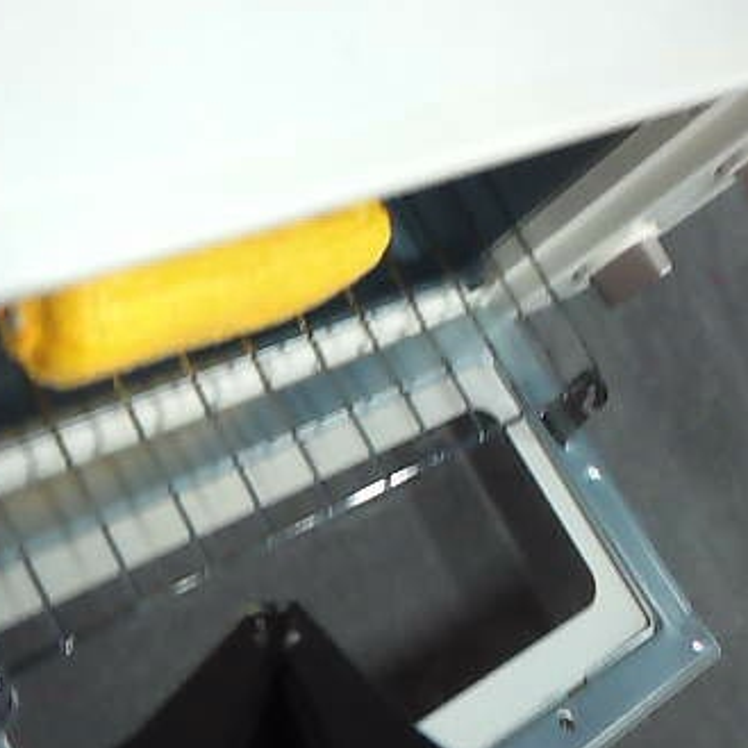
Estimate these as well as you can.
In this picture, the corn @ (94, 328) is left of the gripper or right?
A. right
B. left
B.

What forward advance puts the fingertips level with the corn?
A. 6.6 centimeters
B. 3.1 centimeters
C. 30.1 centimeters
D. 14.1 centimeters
D.

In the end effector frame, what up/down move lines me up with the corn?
up: 0.6 centimeters

